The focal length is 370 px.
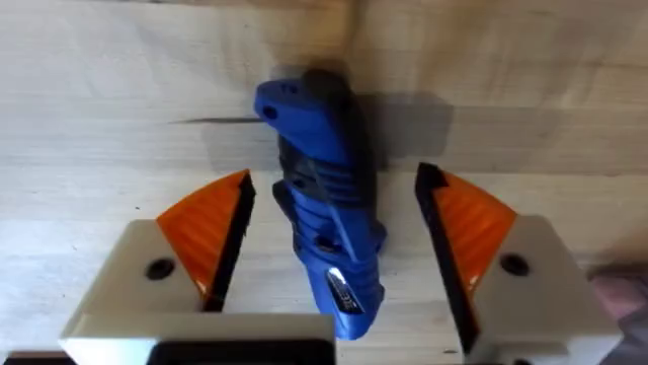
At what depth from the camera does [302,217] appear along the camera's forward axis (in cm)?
21.2

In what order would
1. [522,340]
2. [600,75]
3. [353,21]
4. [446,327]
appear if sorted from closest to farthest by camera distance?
[522,340] → [353,21] → [600,75] → [446,327]

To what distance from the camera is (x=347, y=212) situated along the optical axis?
201 mm

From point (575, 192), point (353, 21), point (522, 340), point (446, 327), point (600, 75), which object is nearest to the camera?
point (522, 340)

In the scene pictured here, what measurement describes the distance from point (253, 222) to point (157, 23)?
13.4cm

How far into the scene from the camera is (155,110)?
0.20 metres

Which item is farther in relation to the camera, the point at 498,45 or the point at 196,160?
the point at 196,160

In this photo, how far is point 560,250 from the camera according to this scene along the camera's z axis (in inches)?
4.22

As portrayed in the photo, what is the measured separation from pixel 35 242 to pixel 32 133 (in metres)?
0.09

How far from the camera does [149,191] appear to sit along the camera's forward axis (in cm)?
23.7

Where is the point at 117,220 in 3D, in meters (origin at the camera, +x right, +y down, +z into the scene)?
(-0.142, 0.029, 0.250)

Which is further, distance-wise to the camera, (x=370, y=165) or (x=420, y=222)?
(x=420, y=222)

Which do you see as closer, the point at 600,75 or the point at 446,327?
the point at 600,75

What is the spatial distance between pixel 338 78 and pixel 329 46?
0.02 metres

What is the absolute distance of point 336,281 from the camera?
231 mm

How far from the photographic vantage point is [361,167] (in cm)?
19.3

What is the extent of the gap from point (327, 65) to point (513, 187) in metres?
0.15

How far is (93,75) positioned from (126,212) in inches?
3.69

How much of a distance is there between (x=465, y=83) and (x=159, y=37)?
161mm

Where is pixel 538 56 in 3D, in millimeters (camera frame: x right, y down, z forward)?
(112, -65, 198)

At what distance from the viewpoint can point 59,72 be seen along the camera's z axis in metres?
0.19

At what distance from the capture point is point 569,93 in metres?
0.21

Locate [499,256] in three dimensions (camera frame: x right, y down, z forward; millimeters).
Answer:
(50, 23, 108)
